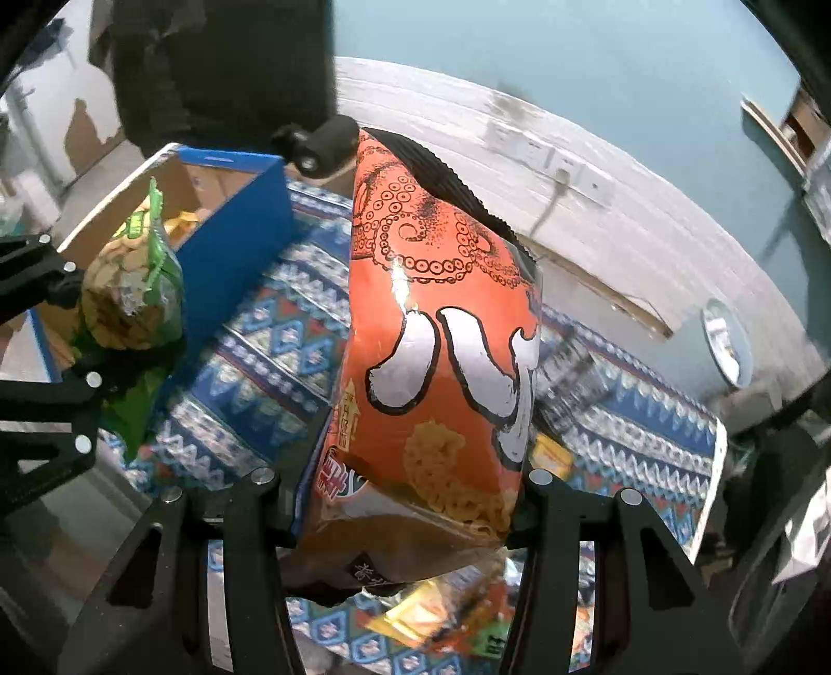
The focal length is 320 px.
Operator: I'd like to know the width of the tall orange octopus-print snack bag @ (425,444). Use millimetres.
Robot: about 51 millimeters
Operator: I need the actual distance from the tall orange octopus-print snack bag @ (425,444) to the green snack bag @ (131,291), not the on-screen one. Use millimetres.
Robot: about 107 millimeters
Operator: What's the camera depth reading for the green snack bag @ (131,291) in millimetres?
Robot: about 80 millimeters
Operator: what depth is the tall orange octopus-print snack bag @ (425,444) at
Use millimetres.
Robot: about 70 millimeters
